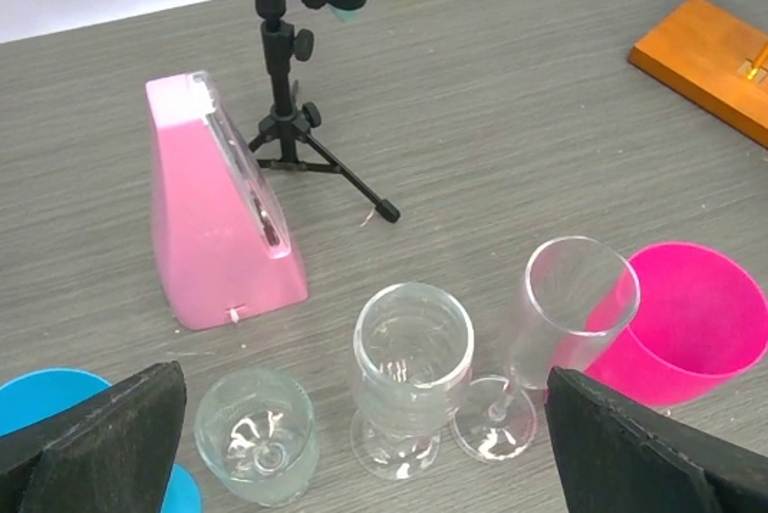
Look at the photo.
Input: which way does the blue bowl located at (x=42, y=393) move in the image to get to the pink wedge-shaped box located at (x=228, y=260), up or down? Return JSON.
Output: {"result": "up"}
Input: Does the pink cup located at (x=694, y=339) need to move down or up in the image so that it reaches the pink wedge-shaped box located at (x=228, y=260)? Return JSON.
Output: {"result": "up"}
Input: Would a 2.9 inches advance of the gripper leave its fingertips short of the spot where they're even with the pink cup located at (x=694, y=339)? Return JSON.
Output: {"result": true}
Input: If the pink wedge-shaped box located at (x=228, y=260) stays put, which way does the pink cup located at (x=694, y=339) go to reach it, right or left? Return JSON.
Output: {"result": "left"}
Input: The blue bowl located at (x=42, y=393) stays put; if you carried the pink cup located at (x=694, y=339) there, would you move it right or left across the image? Return JSON.
Output: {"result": "left"}
